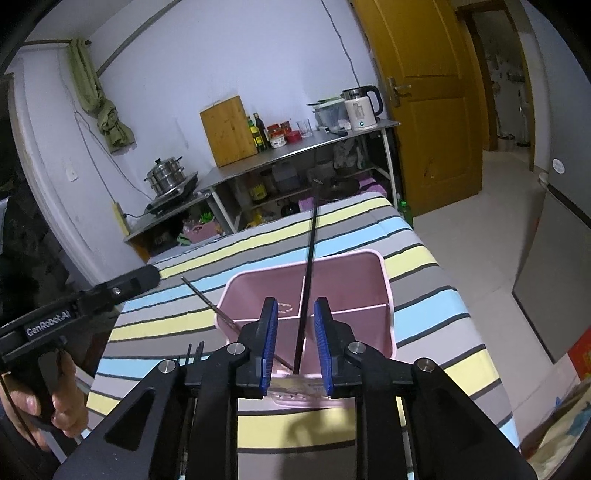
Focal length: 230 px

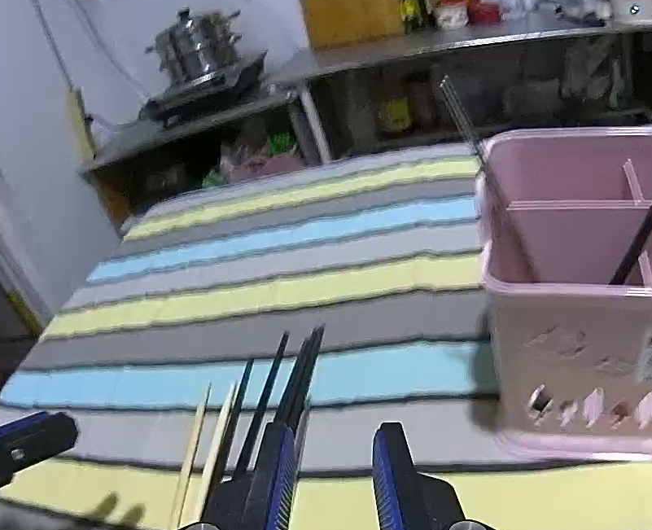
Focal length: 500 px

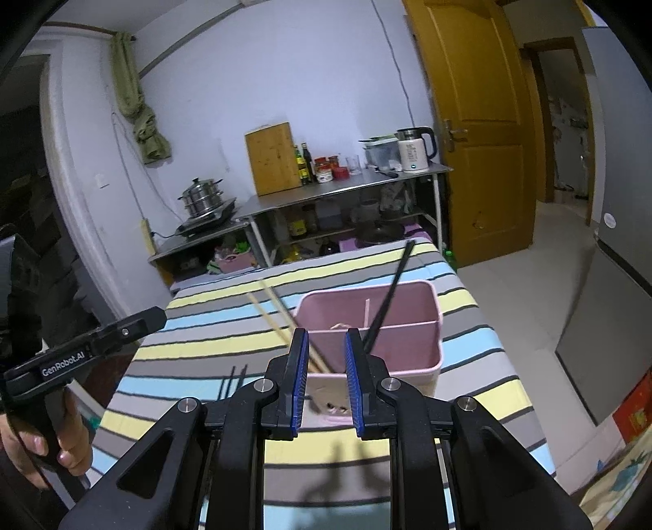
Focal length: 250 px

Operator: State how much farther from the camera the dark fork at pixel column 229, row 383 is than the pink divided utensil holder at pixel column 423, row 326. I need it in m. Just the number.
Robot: 0.142
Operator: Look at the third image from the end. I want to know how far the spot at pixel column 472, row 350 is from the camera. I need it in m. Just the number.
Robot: 0.182
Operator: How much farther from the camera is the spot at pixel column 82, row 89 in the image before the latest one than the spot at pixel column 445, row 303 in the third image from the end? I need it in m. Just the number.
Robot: 1.202
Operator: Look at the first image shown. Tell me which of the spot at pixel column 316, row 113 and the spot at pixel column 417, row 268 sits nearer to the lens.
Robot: spot at pixel column 417, row 268
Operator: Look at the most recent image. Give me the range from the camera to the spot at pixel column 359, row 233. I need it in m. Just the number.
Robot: 1.502
